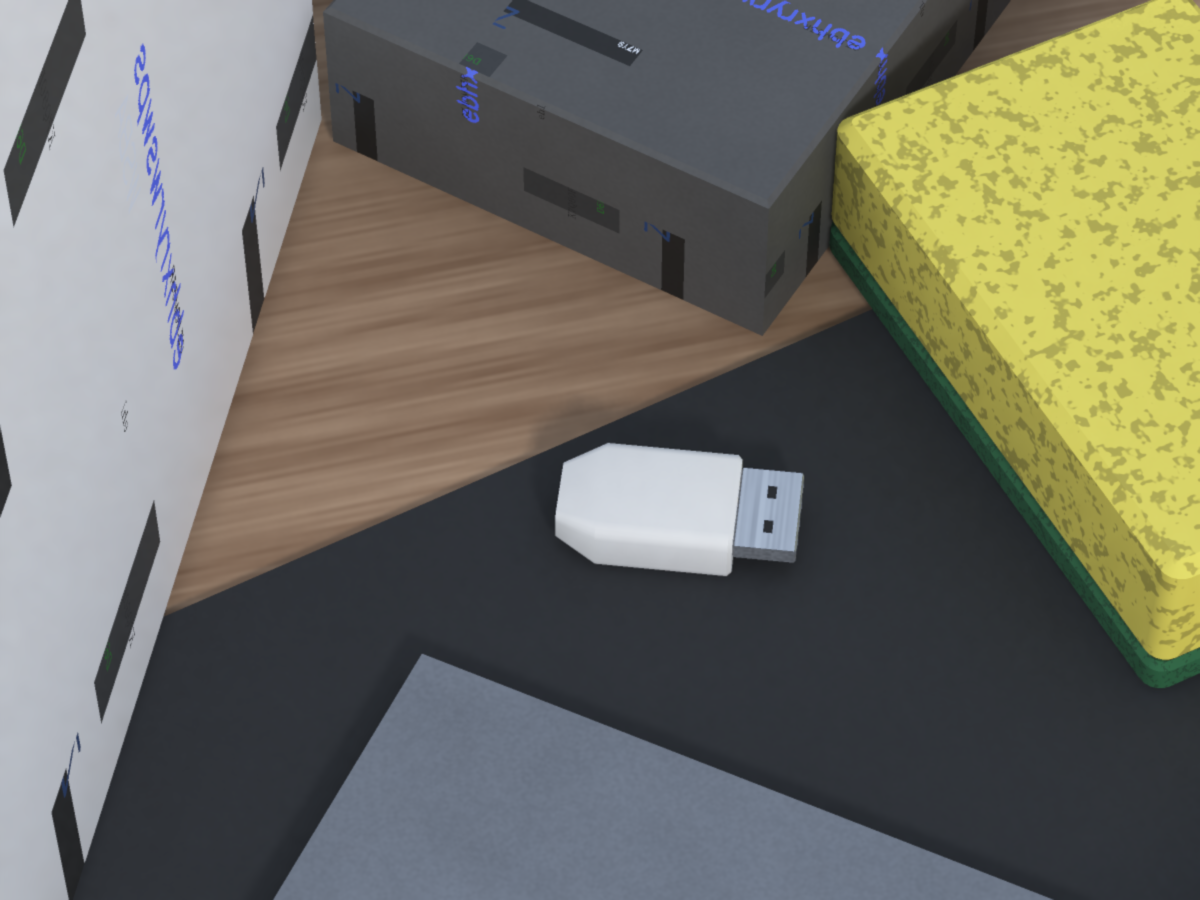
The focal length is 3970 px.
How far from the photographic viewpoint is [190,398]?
558 mm

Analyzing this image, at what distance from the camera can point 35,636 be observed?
19.37 inches

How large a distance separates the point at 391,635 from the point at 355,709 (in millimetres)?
13

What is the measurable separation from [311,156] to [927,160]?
10.1 centimetres

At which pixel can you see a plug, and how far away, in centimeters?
[676, 509], 56.3 centimeters

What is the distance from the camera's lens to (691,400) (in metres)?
0.587

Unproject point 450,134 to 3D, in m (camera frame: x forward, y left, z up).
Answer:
(0.601, 0.023, 0.048)

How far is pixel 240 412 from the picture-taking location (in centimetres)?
58.7

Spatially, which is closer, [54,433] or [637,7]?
[54,433]

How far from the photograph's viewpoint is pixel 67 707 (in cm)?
51.4

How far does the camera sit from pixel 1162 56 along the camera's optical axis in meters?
0.590

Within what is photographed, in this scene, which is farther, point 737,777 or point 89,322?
point 737,777

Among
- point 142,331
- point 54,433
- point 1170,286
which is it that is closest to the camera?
point 54,433

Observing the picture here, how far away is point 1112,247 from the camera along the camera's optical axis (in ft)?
1.861

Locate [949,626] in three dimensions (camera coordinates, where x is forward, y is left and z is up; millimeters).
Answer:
(562, -49, -25)

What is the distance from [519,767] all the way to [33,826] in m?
0.071

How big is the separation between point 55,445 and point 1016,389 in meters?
0.143

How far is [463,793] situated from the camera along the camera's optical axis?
1.770 feet
